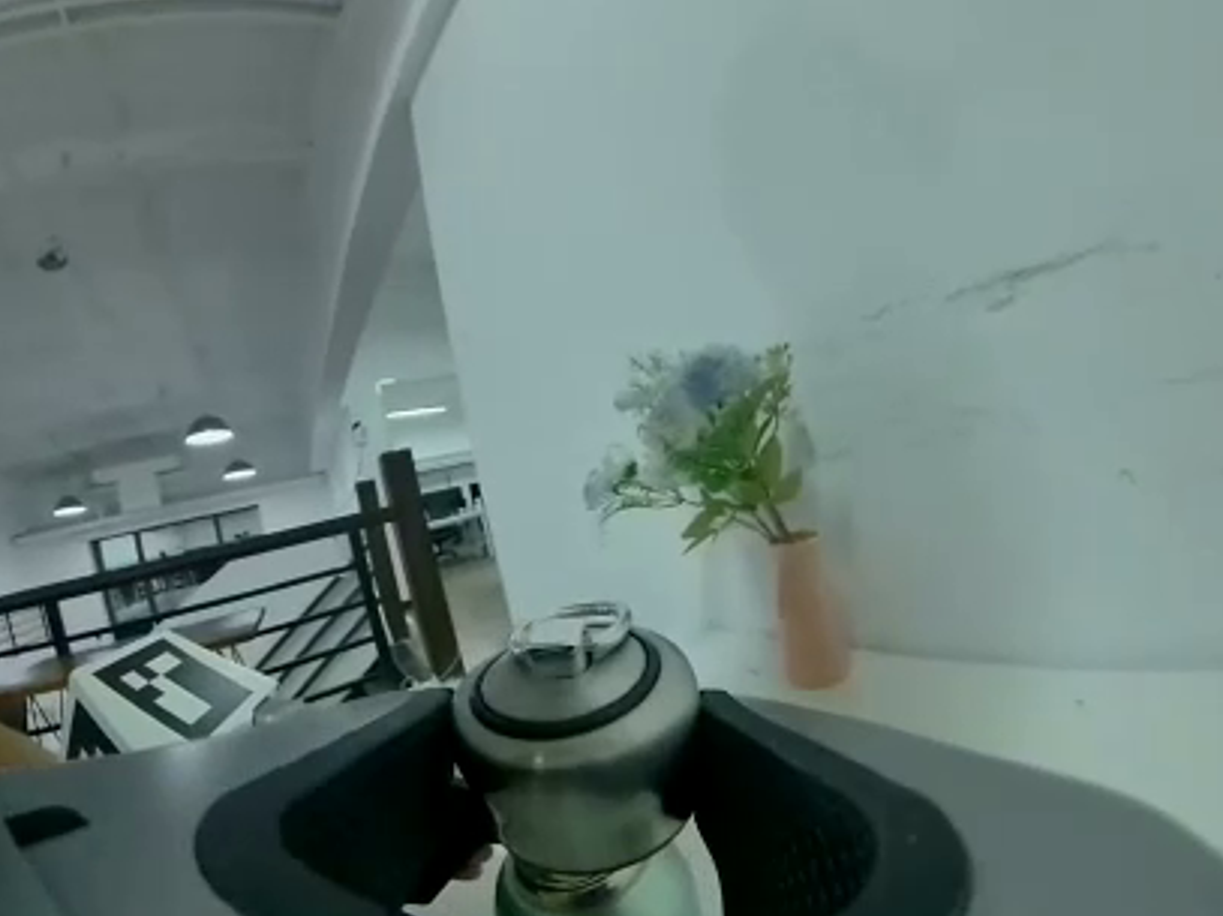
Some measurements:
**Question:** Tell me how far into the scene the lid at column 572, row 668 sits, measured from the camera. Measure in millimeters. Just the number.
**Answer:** 83

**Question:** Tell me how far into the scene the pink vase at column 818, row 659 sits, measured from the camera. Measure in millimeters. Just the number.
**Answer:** 341

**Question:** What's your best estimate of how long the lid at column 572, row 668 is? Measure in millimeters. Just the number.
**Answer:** 39

